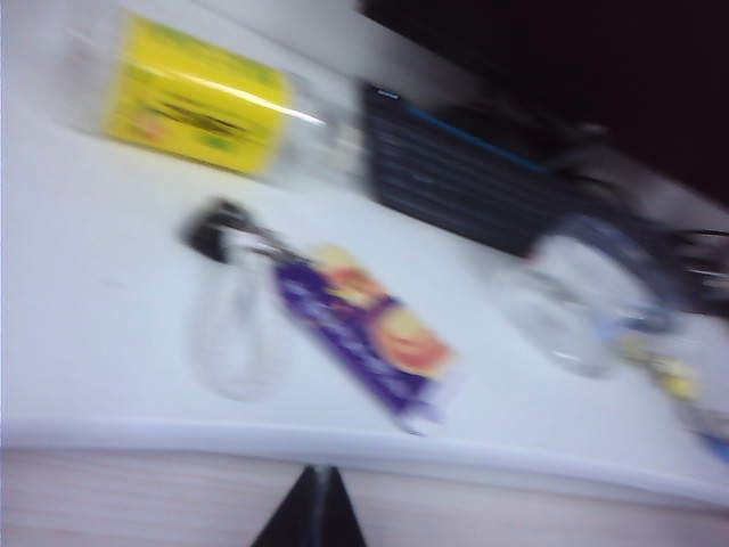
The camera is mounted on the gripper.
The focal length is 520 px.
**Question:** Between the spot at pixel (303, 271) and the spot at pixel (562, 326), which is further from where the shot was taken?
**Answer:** The spot at pixel (562, 326)

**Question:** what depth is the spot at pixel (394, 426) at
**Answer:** 9.1 inches

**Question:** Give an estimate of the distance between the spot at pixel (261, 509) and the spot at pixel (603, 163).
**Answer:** 25.4 inches

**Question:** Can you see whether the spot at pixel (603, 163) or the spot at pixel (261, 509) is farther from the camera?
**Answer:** The spot at pixel (603, 163)

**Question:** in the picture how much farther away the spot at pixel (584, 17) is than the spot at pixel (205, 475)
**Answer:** 9.4 inches

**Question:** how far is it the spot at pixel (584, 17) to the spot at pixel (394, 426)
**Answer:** 16.7 inches

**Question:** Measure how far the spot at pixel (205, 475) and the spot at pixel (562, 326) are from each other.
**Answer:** 10.6 inches

